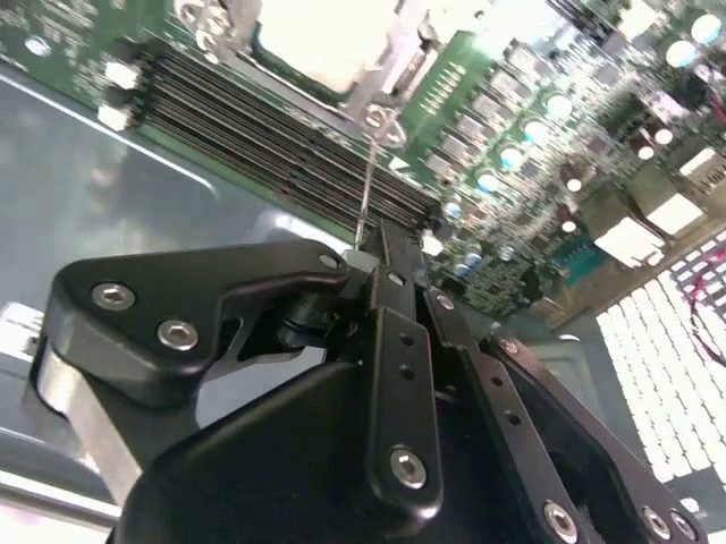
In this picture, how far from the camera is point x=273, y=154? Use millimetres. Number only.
209
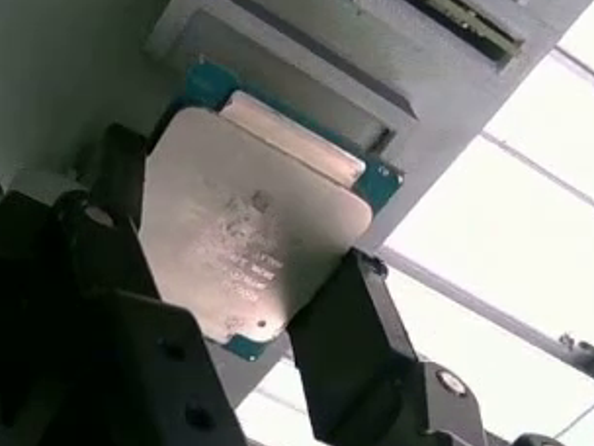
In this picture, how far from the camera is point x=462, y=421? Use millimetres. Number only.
114
